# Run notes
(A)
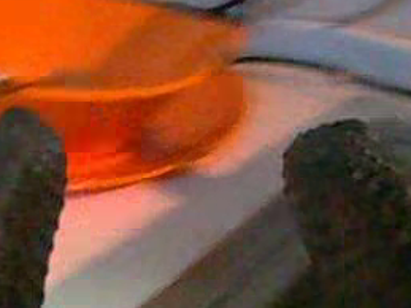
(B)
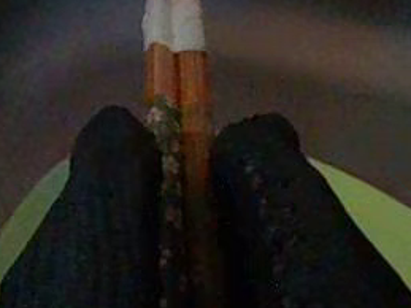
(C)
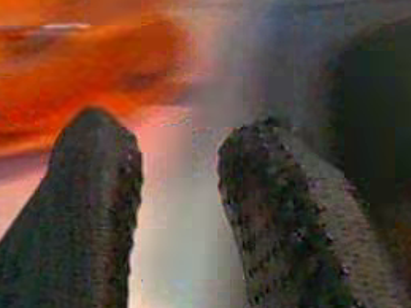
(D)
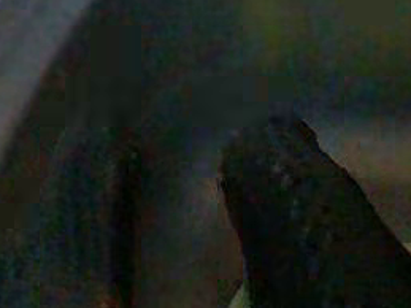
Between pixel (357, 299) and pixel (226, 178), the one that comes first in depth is pixel (357, 299).
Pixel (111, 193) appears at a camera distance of 3 in.
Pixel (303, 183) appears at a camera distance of 3 in.
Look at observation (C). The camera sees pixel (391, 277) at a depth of 3 in.
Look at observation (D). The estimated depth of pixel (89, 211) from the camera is 3 in.
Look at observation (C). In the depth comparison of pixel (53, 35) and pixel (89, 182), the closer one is pixel (89, 182).
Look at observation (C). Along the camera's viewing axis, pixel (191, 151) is 12 in out.
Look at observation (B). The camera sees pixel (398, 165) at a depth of 11 in.
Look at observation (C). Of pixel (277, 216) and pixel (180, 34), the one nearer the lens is pixel (277, 216).
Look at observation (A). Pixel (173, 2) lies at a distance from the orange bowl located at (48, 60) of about 7 in.
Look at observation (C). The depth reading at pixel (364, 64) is 16 in.
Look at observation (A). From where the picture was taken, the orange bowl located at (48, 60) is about 15 in away.
